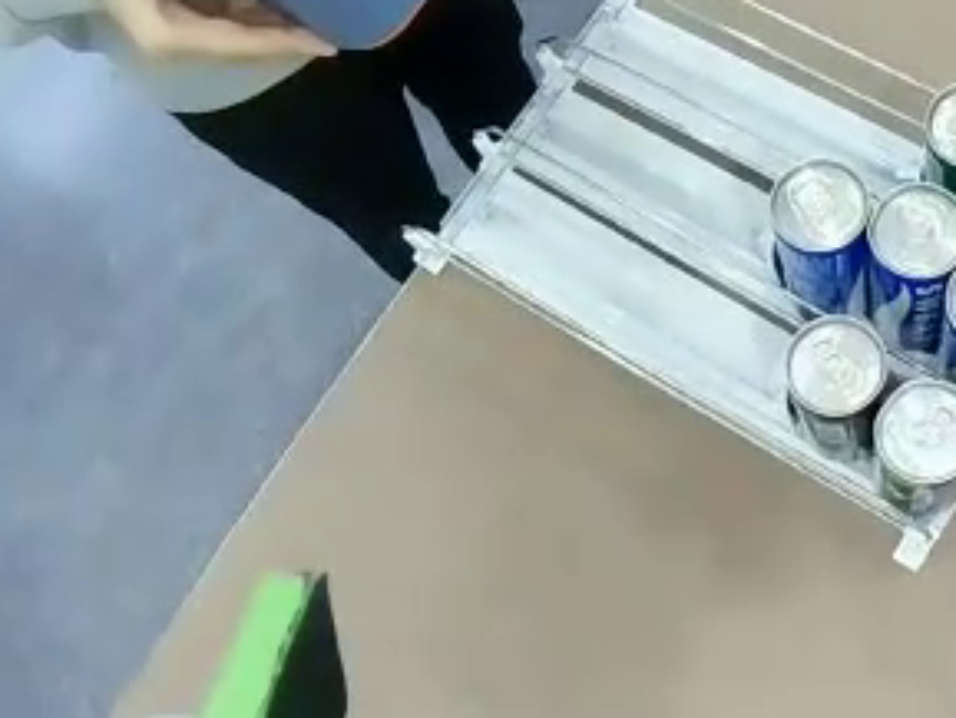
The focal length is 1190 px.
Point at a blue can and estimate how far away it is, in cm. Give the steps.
Location: (818, 200)
Endpoints: (775, 236), (865, 236)
Size in the image = 865 - 775 = 90 px
Real size ≈ 4.5 cm
Depth = focal length × real size / size in the image = 1190 × 4.5 / 90 = 59.5 cm
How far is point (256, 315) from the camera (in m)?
1.800
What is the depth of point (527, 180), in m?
0.784
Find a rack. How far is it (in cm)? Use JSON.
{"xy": [610, 210], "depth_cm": 76.6}
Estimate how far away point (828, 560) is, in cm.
66.4
